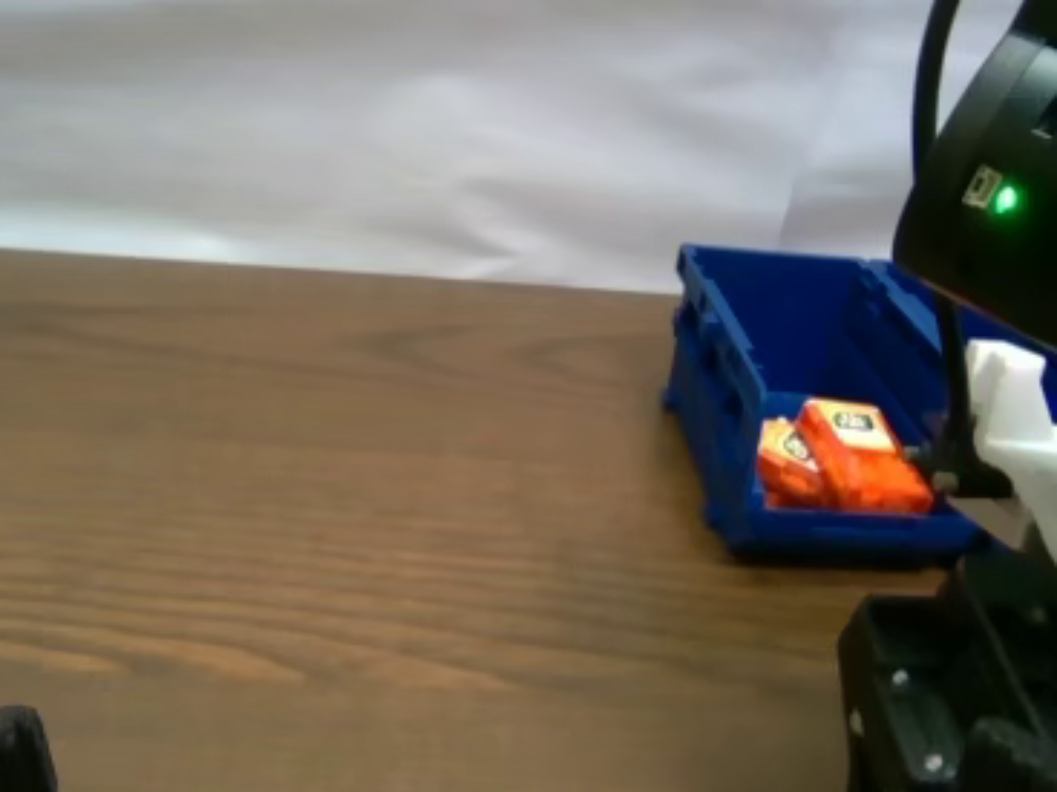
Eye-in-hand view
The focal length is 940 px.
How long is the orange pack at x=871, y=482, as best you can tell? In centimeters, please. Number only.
5.8
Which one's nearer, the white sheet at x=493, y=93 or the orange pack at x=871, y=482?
orange pack
